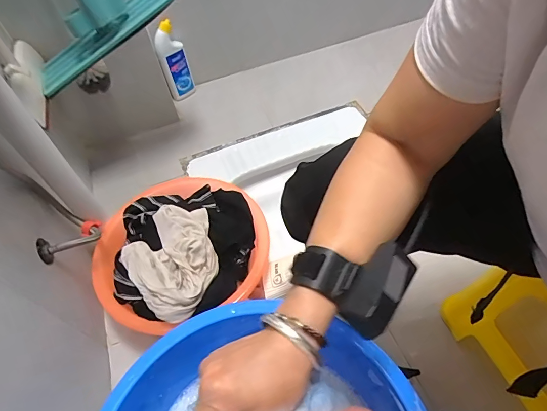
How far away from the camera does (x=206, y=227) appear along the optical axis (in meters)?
0.711

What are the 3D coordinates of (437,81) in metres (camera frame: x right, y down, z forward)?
(0.113, -0.085, 0.256)

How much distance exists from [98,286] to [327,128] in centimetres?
76.9

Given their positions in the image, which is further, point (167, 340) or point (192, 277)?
point (192, 277)

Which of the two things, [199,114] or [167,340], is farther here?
[199,114]

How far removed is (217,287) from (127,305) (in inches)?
6.57

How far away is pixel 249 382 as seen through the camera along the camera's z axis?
250 millimetres

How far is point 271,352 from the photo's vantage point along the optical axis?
0.264 m

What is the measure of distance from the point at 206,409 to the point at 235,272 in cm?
50.0

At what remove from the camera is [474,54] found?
23.3cm

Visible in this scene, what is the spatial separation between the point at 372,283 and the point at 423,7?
4.540ft

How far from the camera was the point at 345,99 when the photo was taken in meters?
1.416

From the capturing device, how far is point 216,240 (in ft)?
2.339

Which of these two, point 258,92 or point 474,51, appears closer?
point 474,51

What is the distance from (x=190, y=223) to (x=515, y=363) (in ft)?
1.988

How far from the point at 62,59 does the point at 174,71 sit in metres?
0.369

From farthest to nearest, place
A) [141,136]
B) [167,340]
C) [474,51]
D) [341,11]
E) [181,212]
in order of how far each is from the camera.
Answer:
[341,11] → [141,136] → [181,212] → [167,340] → [474,51]

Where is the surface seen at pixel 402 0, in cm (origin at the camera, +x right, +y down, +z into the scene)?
(43.7, -69.1, 127.0)

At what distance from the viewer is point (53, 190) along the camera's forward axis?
68.5 cm

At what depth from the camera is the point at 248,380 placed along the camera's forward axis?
251 millimetres

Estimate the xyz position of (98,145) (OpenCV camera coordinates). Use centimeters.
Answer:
(-46.4, -15.7, 98.7)

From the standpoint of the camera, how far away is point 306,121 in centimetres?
109.5

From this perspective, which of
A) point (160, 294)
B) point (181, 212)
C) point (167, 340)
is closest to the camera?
point (167, 340)
